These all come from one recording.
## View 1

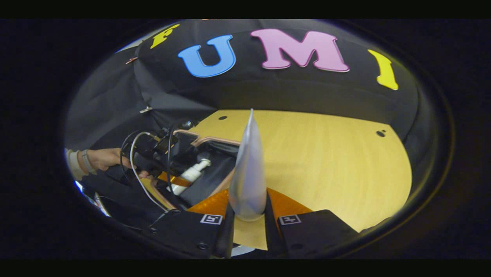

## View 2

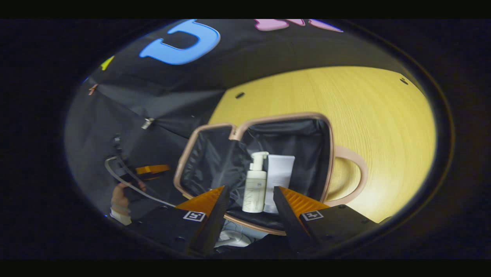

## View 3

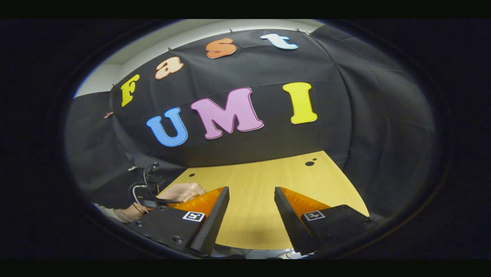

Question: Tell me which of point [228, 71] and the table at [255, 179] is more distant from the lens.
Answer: The table at [255, 179]

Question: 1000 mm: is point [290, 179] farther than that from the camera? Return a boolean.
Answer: False

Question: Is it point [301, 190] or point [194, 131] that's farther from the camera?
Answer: Point [194, 131]

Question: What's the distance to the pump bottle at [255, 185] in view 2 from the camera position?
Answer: 221 mm

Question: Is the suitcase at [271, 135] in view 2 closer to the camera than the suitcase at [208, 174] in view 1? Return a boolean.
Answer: True

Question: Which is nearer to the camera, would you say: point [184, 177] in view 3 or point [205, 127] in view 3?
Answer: Point [205, 127] in view 3

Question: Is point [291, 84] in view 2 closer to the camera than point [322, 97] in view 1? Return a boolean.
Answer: True

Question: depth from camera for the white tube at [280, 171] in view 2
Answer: 234 mm

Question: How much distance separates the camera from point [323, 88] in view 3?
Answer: 537 mm

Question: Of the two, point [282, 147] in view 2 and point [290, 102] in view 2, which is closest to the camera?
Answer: Point [282, 147] in view 2

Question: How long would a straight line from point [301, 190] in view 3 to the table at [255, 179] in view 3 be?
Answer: 294 mm

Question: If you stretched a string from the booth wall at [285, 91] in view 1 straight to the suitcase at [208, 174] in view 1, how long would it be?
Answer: 548 mm

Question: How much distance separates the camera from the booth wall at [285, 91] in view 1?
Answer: 533 mm

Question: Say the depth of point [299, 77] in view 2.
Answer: 382 mm

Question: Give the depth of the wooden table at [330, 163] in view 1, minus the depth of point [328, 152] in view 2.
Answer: 150 mm

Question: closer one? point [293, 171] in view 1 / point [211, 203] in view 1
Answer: Point [211, 203] in view 1

